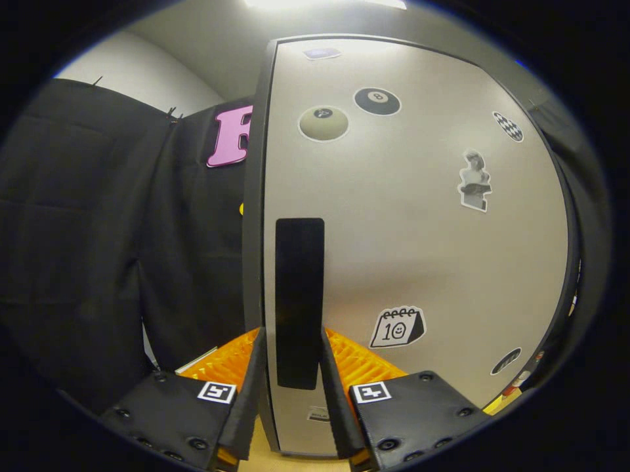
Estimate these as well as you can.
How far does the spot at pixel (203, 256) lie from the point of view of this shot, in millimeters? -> Approximately 628 mm.
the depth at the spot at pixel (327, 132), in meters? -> Around 0.171 m.
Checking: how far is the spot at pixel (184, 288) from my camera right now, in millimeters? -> About 613 mm from the camera.
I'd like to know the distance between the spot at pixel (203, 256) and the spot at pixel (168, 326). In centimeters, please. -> The distance is about 35.6 cm.
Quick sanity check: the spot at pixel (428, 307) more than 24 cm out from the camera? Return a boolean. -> False
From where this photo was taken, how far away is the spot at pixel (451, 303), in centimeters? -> Roughly 15.0 cm from the viewpoint.
